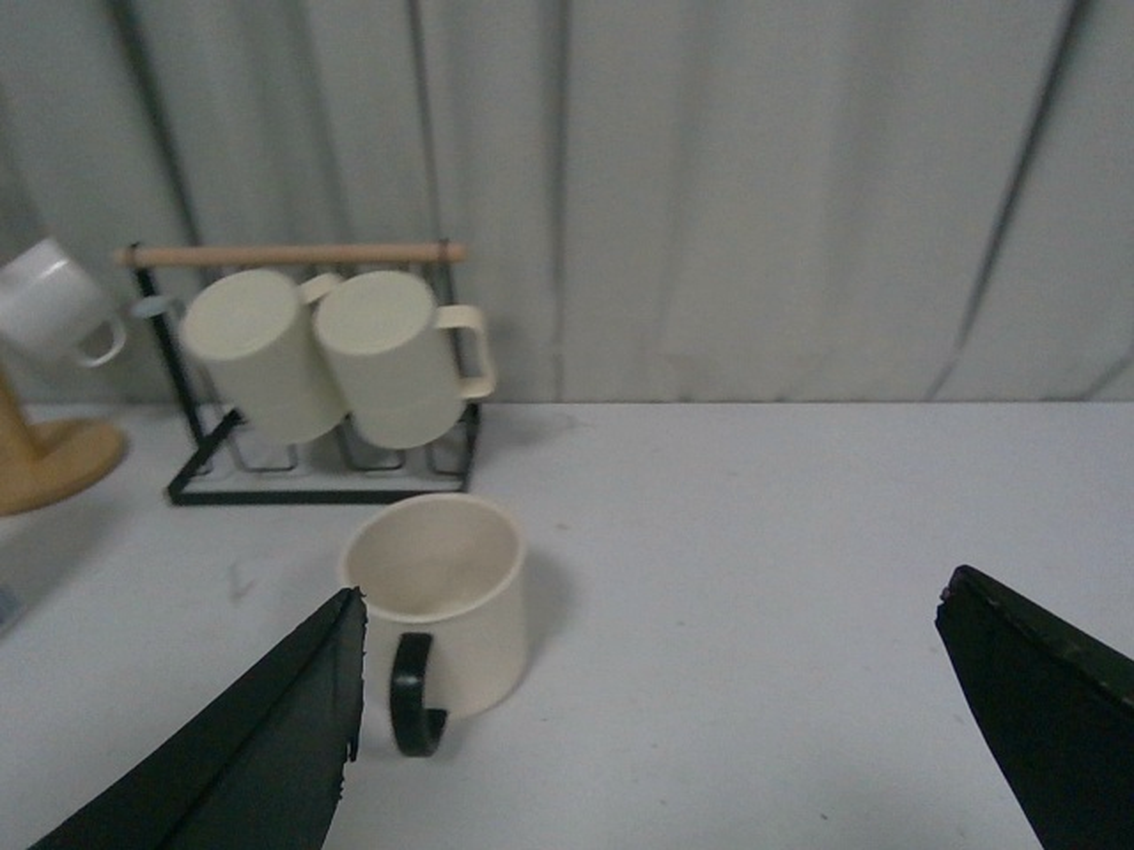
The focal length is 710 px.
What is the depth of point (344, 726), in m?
0.092
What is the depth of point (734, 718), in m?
0.378
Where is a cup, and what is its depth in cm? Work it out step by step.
Pixel: (434, 562)
Endpoints: (415, 498), (474, 712)
Size in the image = sqrt((474 - 415)^2 + (712 - 498)^2) = 222 px
Real size: about 12.0 cm
Depth = focal length * real size / size in the image = 710 * 12.0 / 222 = 38.4 cm
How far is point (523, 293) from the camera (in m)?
0.580
